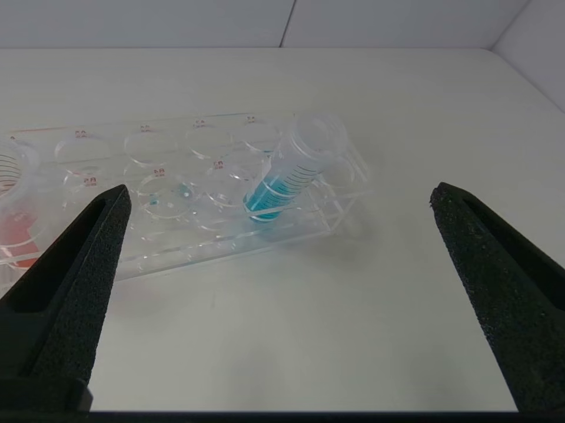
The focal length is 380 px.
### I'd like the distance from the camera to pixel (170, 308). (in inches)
9.6

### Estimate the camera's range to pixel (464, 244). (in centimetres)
10.5

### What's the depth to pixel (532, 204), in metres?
0.436

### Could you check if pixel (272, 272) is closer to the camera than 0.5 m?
Yes.

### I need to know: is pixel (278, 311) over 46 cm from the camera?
No.

